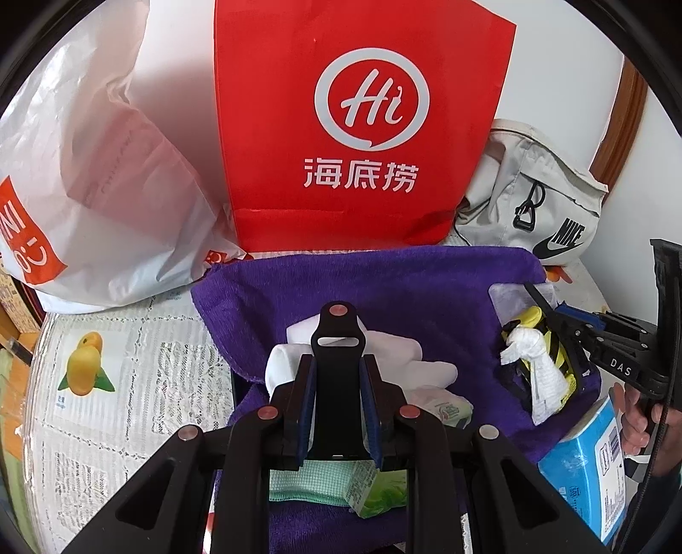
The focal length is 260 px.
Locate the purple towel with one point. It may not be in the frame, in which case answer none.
(x=383, y=290)
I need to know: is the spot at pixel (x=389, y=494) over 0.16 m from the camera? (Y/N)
N
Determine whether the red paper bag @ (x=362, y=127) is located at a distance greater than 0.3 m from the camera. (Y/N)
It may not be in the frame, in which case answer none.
N
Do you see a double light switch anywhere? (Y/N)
N
